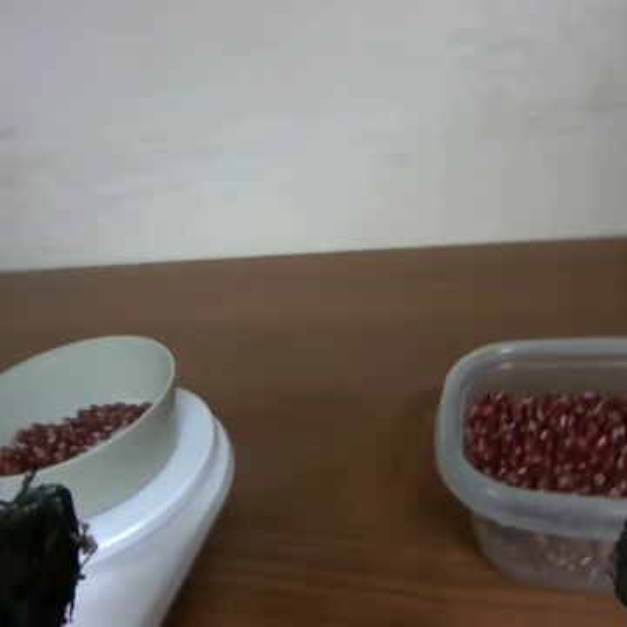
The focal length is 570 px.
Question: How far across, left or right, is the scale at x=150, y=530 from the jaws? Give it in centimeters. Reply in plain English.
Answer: The left/right gap between the gripper fingers and the scale at x=150, y=530 measures 10.5 cm to the left.

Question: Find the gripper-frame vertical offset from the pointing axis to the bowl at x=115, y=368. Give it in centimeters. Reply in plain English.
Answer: The gripper's vertical error to the bowl at x=115, y=368, expressed in its own frame, is 10.7 cm down.

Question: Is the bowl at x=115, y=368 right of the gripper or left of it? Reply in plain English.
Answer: Relative to my fingers, the bowl at x=115, y=368 is on my left.

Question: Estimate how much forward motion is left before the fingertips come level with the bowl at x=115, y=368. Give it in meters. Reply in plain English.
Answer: The approach-axis offset between the TCP and the bowl at x=115, y=368 is 0.234 m.

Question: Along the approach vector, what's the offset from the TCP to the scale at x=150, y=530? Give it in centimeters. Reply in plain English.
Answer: Along where the gripper points, the separation between its tips and the scale at x=150, y=530 is 14.0 cm.

